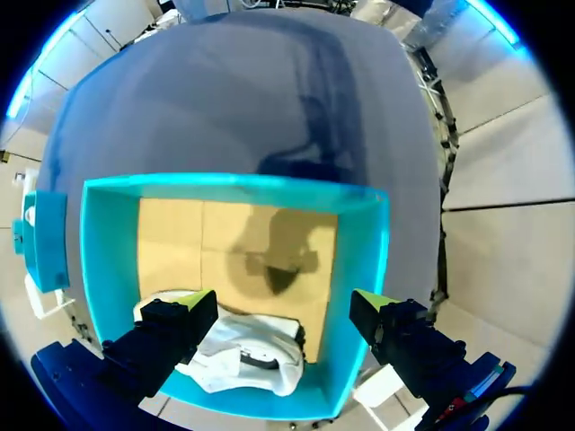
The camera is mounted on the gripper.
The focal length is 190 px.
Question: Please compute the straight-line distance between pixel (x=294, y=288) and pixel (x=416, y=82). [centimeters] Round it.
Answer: Just about 58 centimeters.

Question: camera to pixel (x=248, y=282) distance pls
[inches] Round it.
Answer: I'd say 11 inches.

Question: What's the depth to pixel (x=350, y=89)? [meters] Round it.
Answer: 0.30 meters.

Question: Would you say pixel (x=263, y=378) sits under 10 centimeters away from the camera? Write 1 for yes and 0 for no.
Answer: 0

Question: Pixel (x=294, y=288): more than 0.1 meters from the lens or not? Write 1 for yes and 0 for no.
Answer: 1

